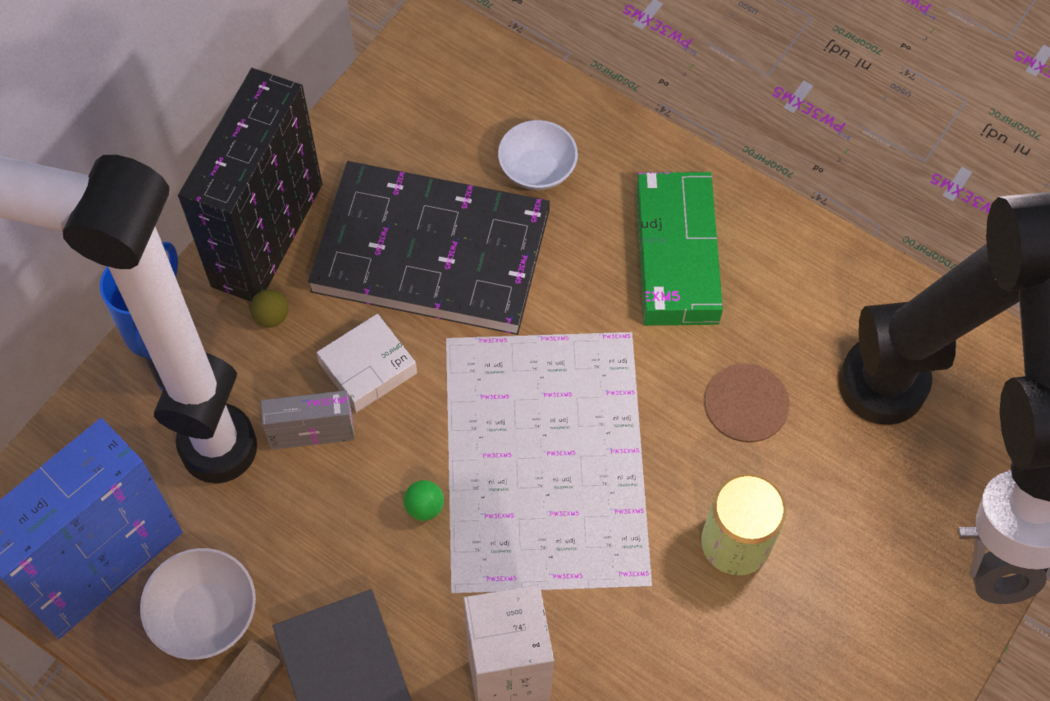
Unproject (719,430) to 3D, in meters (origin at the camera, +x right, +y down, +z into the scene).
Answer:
(0.213, 0.088, 1.723)

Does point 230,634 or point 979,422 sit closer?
point 230,634

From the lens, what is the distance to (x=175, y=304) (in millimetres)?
1384

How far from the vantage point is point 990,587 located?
4.614 feet

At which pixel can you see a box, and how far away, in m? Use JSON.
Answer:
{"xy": [509, 645], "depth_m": 1.390}

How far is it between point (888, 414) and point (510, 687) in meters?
0.54

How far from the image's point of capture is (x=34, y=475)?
4.842 ft

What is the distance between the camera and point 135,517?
5.107 ft

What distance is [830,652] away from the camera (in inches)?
63.72

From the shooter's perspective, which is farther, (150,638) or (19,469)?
(19,469)

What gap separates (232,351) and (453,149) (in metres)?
0.36

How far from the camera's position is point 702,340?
1.77 meters

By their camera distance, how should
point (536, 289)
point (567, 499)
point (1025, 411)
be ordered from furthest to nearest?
point (536, 289), point (567, 499), point (1025, 411)

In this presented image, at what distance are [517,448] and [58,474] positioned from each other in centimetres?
49.1

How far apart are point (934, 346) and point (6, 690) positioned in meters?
1.65

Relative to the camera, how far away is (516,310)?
5.774 feet

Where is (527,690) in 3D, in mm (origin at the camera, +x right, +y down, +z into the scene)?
(3, 317, 1465)

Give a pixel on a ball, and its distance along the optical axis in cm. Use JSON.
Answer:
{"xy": [269, 308], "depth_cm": 174.1}

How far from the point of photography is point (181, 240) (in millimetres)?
2132
